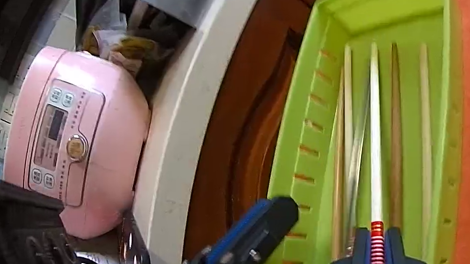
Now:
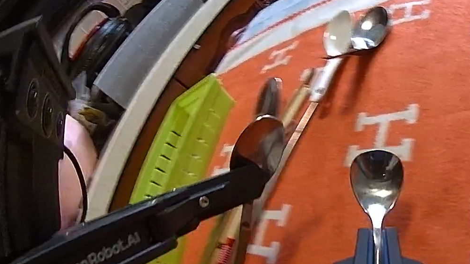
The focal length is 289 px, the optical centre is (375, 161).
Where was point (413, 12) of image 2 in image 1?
out of view
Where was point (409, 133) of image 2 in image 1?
out of view
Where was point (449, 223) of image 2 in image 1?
out of view
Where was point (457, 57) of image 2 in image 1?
out of view
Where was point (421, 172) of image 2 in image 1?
out of view
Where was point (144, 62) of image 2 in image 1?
out of view
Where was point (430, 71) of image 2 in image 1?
out of view
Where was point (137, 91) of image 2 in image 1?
out of view
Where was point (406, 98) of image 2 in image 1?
out of view
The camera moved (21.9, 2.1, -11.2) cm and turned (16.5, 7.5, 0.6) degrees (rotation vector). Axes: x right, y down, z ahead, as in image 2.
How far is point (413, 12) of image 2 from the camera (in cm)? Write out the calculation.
Same point in image 1: out of view, so can't triangulate
Depth by eye ≈ 25.4 cm
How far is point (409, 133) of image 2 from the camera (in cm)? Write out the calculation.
Same point in image 1: out of view, so can't triangulate
Depth by eye ≈ 18.3 cm
